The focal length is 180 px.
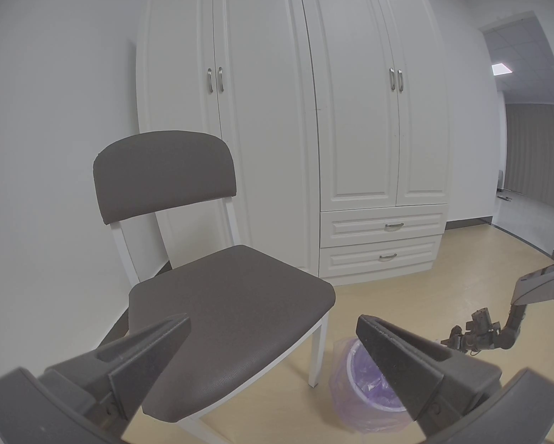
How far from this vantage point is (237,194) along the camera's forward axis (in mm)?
796

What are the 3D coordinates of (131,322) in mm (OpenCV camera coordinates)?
(-282, 195, 268)

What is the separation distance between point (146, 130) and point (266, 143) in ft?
1.842

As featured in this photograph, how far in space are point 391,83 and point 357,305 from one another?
1.068 metres

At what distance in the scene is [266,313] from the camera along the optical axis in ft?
0.991

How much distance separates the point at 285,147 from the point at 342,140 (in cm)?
24.7

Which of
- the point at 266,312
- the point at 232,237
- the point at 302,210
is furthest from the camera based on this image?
the point at 302,210

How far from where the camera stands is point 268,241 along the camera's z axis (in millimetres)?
875

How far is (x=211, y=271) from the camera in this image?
440mm

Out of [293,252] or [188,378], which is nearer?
[188,378]

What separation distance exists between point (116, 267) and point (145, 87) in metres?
0.871

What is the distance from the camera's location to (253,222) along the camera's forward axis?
33.14 inches

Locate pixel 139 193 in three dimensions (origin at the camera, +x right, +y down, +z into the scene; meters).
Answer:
(-0.334, -0.071, 0.379)

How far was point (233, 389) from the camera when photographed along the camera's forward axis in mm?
188

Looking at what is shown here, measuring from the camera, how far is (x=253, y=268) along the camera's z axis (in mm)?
444

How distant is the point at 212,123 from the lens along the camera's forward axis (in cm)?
68.9

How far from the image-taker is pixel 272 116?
2.271 ft

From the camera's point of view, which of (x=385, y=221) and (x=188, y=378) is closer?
(x=188, y=378)

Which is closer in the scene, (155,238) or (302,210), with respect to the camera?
(302,210)

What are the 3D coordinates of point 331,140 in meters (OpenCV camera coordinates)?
(0.233, -0.344, 0.730)

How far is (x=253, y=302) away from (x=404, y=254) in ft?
3.212

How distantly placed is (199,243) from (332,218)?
0.651 meters

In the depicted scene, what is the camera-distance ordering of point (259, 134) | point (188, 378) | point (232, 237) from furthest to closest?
point (259, 134) → point (232, 237) → point (188, 378)
